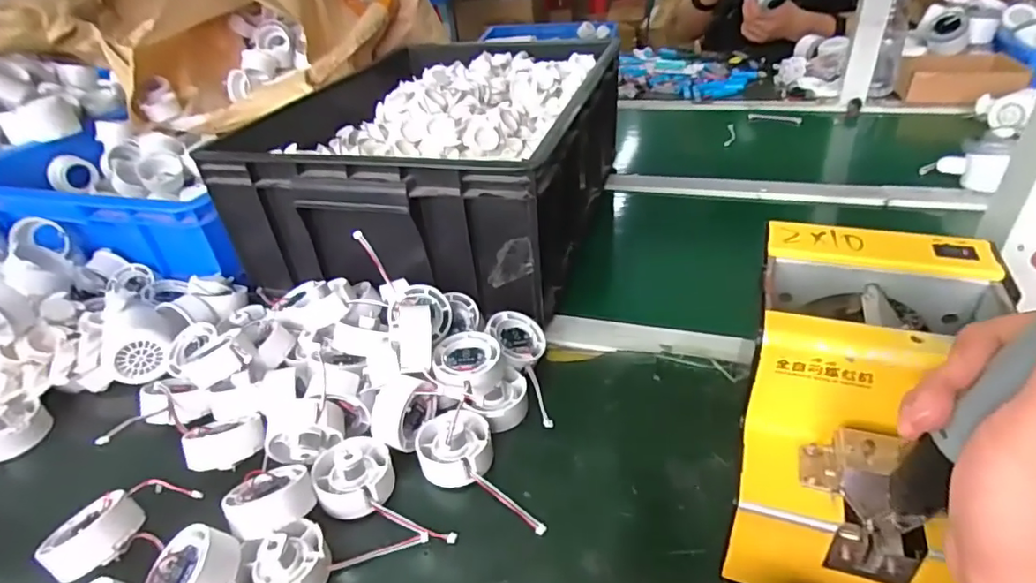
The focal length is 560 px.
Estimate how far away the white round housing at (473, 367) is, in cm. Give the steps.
Endpoints: (432, 363), (505, 363)
Real span ~ 5.8 cm
Span in pixels = 505 - 432 = 73 px
Distance = focal length * real span / span in pixels = 560 * 5.8 / 73 = 44.5 cm
